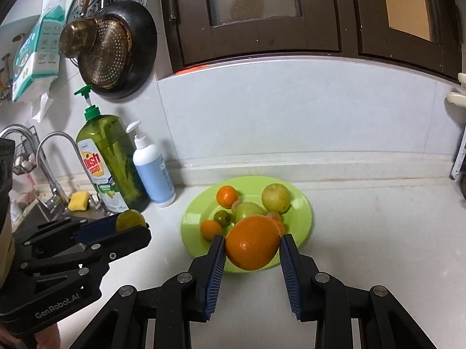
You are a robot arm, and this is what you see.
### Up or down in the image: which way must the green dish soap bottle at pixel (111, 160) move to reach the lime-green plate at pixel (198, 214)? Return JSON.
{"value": "down"}

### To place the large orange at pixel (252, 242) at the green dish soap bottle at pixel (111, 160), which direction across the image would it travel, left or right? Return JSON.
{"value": "left"}

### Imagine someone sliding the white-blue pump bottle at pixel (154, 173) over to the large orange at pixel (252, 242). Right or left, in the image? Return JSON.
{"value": "right"}

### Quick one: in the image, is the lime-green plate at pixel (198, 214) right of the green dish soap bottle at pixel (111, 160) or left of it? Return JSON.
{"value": "right"}

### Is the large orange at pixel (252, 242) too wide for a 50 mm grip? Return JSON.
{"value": false}

